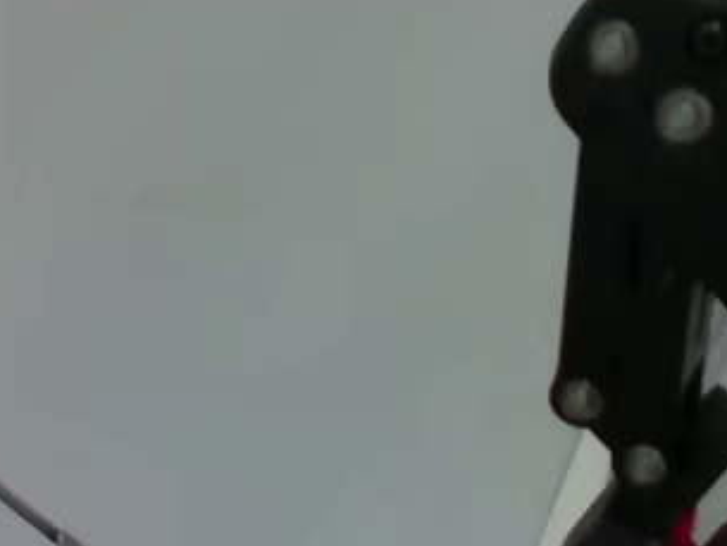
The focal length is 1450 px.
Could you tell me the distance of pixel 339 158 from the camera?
463mm

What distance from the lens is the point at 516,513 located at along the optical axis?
0.499 metres

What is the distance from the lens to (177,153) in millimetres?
418

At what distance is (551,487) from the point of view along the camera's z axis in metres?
0.513

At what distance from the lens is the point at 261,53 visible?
446 mm

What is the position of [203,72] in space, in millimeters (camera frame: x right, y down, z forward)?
(-47, -60, 429)

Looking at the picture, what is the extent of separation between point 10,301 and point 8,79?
60 millimetres

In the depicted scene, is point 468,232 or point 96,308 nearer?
point 96,308

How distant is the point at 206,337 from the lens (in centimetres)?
41.8

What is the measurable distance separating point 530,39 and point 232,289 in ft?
0.578

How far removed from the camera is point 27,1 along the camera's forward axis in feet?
1.275

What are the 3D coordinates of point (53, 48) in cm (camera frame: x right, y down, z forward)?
(-8.5, -6.2, 39.2)

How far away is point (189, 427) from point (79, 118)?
93 millimetres

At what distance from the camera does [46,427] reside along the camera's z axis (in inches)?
14.88

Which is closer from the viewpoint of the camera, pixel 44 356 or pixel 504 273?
pixel 44 356

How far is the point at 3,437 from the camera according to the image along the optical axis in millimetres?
369

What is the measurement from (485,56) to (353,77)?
0.068 meters

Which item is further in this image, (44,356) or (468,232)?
(468,232)

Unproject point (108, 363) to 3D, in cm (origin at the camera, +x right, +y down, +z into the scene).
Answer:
(-7.0, 2.5, 39.3)

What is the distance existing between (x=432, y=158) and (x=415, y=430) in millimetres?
93

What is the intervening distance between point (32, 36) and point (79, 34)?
16 mm
